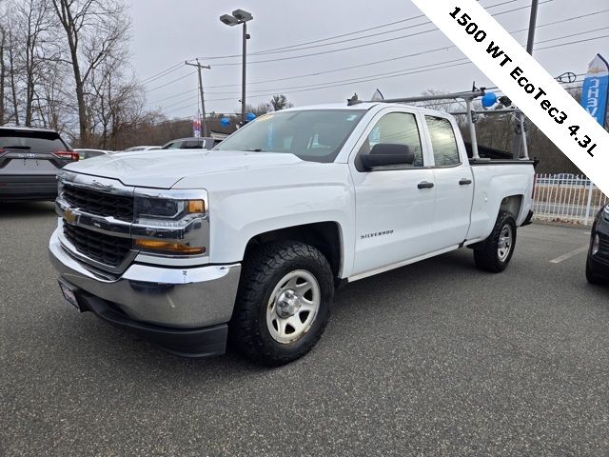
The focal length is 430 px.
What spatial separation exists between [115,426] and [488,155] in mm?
5833

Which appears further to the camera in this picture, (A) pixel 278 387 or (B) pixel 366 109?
(B) pixel 366 109

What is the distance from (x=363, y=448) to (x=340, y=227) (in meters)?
1.45

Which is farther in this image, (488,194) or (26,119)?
(26,119)

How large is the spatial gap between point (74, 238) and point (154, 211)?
925mm

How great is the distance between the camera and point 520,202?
5715 millimetres

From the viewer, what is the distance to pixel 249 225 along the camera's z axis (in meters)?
2.46

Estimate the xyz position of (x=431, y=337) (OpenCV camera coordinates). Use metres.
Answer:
(1.02, 0.88, 3.42)

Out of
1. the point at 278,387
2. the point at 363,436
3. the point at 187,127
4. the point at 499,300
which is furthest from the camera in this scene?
the point at 187,127

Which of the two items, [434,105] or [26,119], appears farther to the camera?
[26,119]

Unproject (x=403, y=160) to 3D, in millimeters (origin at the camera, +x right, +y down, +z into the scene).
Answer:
(728, -498, 3117)

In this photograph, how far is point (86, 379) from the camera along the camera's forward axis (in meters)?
2.64

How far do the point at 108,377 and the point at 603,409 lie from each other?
3.00 meters

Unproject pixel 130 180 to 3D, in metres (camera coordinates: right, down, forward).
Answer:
(-0.96, -0.27, 2.36)

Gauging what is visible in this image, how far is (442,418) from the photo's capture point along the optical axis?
7.83 ft

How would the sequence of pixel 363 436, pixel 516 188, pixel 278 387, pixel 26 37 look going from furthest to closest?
pixel 26 37 → pixel 516 188 → pixel 278 387 → pixel 363 436

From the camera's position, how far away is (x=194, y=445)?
6.98 ft

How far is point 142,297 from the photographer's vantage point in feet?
7.45

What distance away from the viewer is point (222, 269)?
2.36 meters

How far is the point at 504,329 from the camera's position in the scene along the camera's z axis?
3.62 m

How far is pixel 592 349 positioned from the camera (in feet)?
10.9

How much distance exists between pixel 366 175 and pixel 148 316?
1841 mm

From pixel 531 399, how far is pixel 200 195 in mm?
2312
